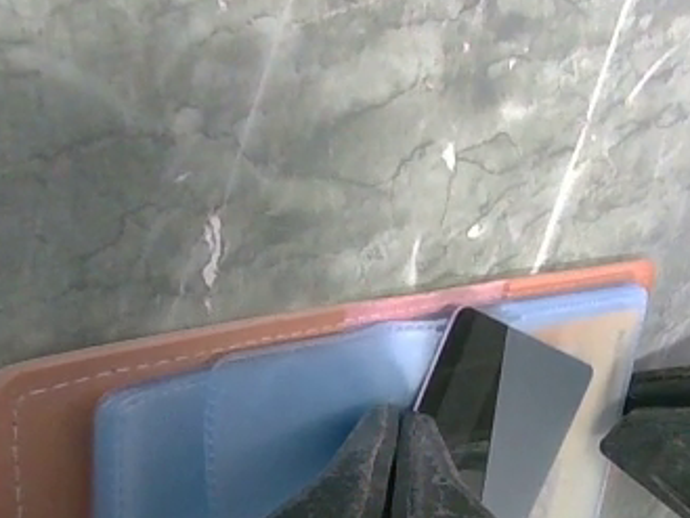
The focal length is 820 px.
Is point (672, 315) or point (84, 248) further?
point (672, 315)

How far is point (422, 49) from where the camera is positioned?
5.41 inches

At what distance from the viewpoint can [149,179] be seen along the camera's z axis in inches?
4.51

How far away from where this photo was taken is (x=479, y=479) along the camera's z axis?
169mm

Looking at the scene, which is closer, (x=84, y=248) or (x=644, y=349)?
(x=84, y=248)

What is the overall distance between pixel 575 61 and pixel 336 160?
0.060 metres

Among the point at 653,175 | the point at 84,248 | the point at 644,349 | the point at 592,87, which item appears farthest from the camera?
the point at 644,349

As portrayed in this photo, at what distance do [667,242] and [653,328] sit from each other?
0.026m

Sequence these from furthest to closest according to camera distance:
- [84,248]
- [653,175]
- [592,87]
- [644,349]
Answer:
[644,349]
[653,175]
[592,87]
[84,248]

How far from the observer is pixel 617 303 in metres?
0.191

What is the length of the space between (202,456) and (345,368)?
0.096 feet

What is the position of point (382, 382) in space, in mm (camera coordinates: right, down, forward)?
(7, 23, 151)

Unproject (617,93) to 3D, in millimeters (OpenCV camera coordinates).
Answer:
(59, -36, 175)

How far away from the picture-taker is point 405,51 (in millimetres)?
135

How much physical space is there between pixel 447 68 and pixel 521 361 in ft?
0.204

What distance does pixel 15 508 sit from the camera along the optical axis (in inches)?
4.51

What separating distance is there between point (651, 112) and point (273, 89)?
102 mm

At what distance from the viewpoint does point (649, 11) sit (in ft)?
0.567

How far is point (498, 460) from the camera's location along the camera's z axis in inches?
6.75

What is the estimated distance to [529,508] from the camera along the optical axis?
18.6 cm

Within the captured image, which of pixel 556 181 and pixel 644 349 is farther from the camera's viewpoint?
pixel 644 349

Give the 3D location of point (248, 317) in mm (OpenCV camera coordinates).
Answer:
(-15, 9, 132)

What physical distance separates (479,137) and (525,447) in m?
0.070
